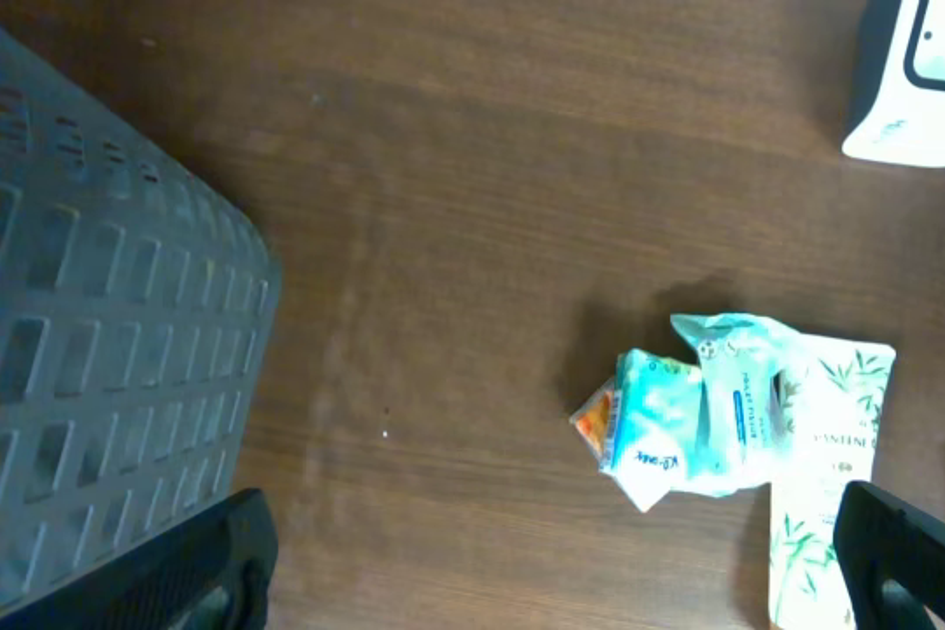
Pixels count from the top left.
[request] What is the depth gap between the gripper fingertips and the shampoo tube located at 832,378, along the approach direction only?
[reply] 244 millimeters
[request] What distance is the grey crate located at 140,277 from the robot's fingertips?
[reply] 221 millimeters
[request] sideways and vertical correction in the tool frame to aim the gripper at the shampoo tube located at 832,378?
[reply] 179 millimeters to the right, 128 millimeters down
